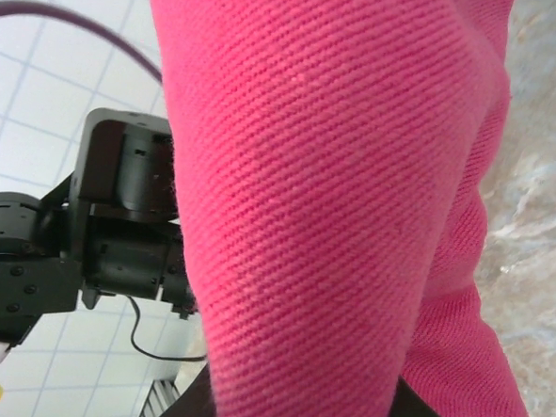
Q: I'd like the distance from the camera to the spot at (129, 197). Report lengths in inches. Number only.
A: 9.1
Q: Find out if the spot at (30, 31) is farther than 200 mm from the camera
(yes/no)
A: yes
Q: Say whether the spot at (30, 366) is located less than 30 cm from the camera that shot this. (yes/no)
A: no
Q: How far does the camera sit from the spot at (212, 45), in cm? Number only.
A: 5.7
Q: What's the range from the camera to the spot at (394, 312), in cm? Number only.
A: 6.3
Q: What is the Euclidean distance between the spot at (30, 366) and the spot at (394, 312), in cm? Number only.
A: 74.5
